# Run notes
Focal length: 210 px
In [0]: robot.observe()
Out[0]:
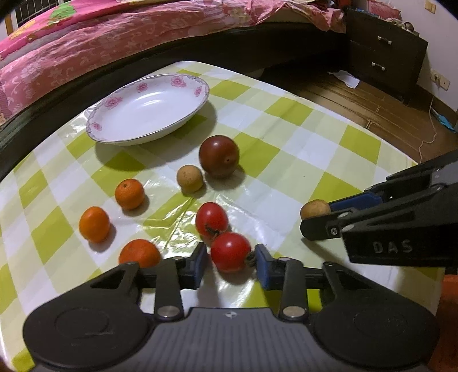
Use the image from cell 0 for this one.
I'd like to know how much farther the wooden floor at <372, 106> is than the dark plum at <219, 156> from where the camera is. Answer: 25.6 in
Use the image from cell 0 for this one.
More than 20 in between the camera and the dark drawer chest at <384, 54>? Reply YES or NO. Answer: YES
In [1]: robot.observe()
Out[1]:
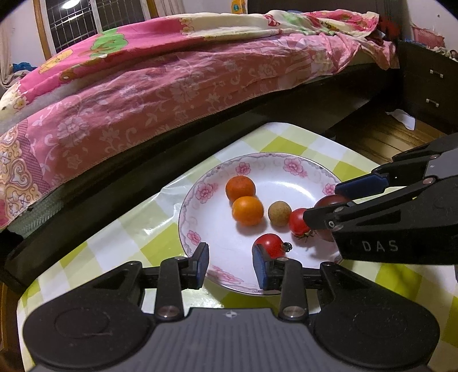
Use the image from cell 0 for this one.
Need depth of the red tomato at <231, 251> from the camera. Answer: 5.3 in
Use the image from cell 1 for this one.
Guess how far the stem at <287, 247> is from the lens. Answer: 7.1 in
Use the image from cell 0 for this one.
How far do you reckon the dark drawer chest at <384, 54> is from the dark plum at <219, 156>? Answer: 54.4 in
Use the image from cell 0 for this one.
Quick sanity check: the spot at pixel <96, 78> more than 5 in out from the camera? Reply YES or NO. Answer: YES
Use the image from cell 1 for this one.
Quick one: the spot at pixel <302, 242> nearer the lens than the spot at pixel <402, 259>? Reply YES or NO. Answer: NO
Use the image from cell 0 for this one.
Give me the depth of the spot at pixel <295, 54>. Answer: 28.2 in
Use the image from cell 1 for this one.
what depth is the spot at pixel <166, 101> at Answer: 10.1 in
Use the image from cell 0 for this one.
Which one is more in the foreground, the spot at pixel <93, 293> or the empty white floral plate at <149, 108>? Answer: The spot at pixel <93, 293>
